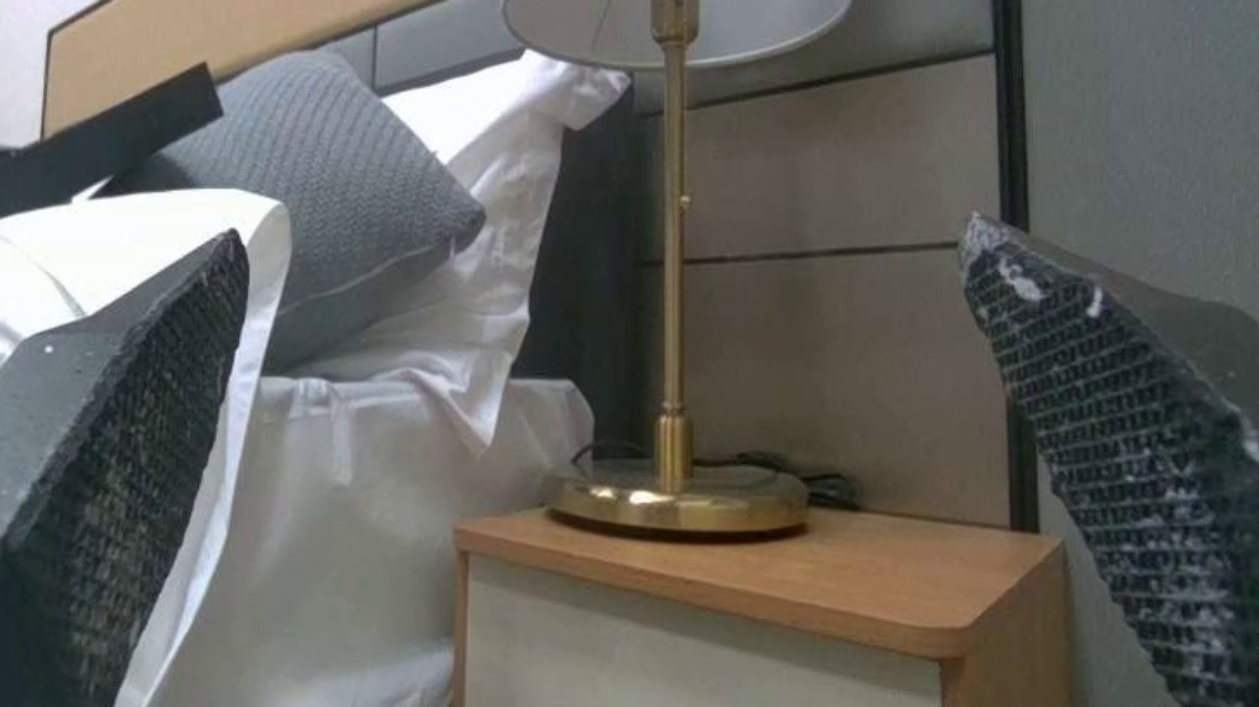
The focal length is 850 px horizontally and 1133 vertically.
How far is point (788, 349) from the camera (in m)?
0.79
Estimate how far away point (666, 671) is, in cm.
53.5
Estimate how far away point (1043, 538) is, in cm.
64.5
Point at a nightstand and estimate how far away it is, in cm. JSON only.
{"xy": [869, 648], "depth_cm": 45.3}
